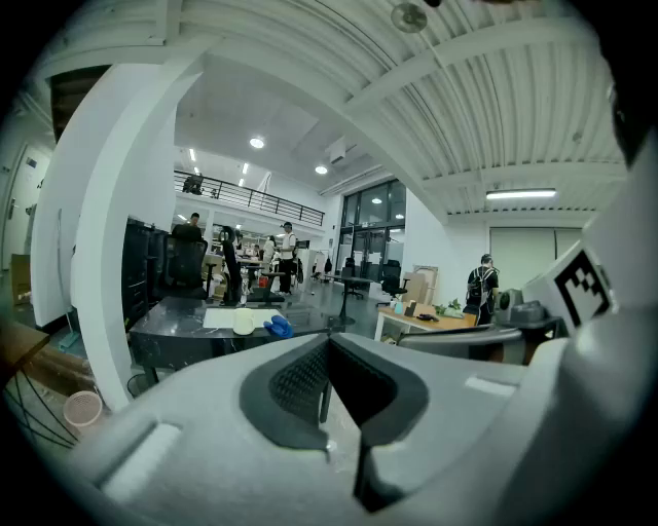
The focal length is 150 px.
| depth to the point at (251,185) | 6.215 m. |
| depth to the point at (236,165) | 5.528 m. |
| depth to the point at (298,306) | 1.121 m. |
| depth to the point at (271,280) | 1.448 m. |
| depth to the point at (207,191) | 4.602 m. |
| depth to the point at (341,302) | 3.760 m. |
